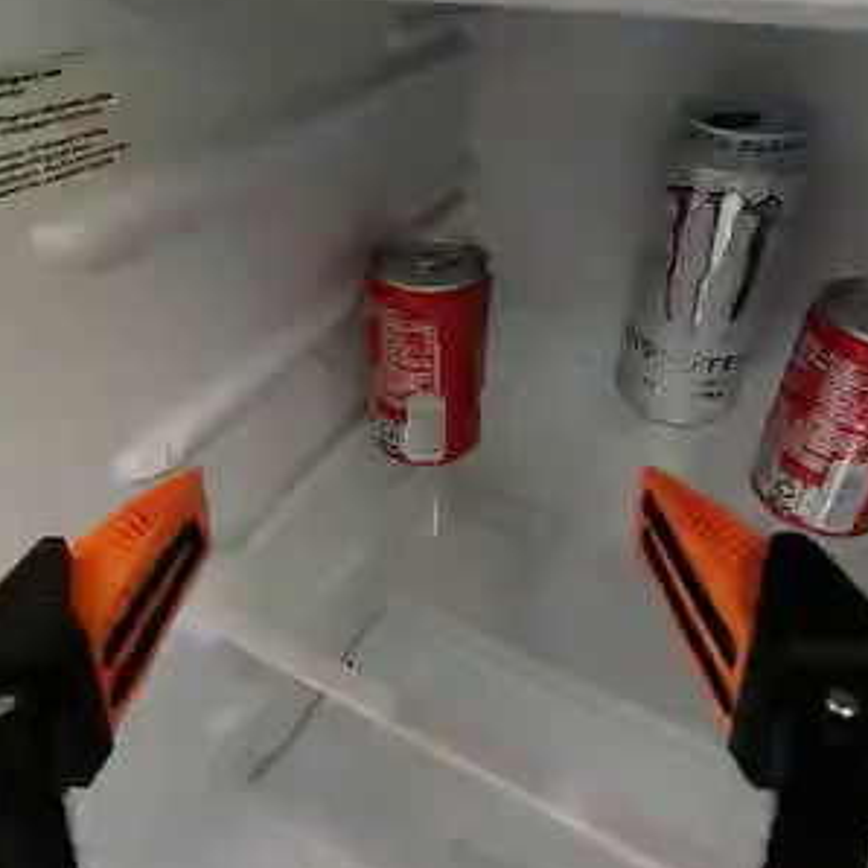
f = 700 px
<question>If the frame were rotated by one half-turn, where would the red can at [432, 353] sit relative to the tall silver-white can at [715, 266], right or left?</question>
<answer>right</answer>
<question>If a crop box centered on the tall silver-white can at [715, 266] were slid until it was centered on the red can at [432, 353], would it slide left or right?</question>
<answer>left</answer>
